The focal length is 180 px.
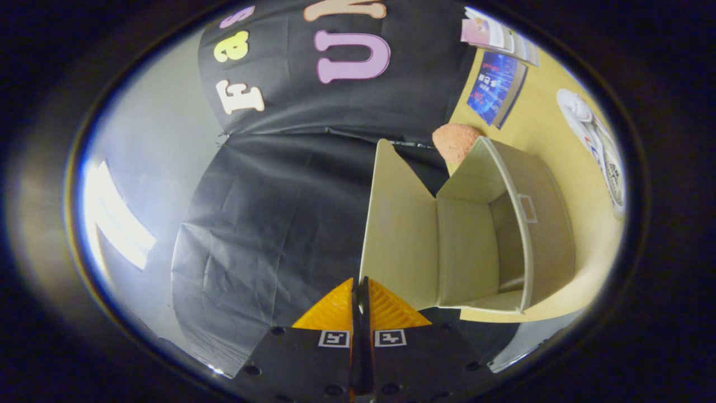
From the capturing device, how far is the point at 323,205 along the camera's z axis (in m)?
0.68

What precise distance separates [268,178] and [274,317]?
65.2cm

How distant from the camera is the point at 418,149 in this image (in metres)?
0.84

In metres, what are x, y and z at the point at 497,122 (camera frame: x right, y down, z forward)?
(0.332, -0.245, 0.312)

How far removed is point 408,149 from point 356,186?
0.36 m

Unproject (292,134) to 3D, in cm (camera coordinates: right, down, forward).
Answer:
(-37.0, -44.6, 84.1)

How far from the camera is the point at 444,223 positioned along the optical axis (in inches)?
13.03

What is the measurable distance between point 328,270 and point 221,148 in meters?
1.03

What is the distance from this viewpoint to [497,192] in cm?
31.5

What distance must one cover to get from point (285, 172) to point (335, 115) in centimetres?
38.1

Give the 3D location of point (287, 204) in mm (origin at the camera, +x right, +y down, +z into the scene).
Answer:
(-297, -21, 678)

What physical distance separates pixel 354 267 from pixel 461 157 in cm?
52.2

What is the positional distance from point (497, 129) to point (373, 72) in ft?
1.75

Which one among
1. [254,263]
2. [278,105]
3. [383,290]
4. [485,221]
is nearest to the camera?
[383,290]

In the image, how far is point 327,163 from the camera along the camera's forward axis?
78.6 cm

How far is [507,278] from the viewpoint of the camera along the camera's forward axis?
0.838 ft

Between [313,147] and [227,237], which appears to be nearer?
[227,237]

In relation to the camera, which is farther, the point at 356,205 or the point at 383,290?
the point at 356,205

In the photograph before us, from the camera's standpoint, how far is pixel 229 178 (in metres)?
0.73

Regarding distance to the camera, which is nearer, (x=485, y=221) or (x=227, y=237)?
(x=485, y=221)

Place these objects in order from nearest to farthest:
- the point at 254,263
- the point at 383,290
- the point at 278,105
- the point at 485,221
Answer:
1. the point at 383,290
2. the point at 485,221
3. the point at 254,263
4. the point at 278,105

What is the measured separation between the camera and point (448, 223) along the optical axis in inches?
13.08

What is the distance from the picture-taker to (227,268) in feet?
1.82
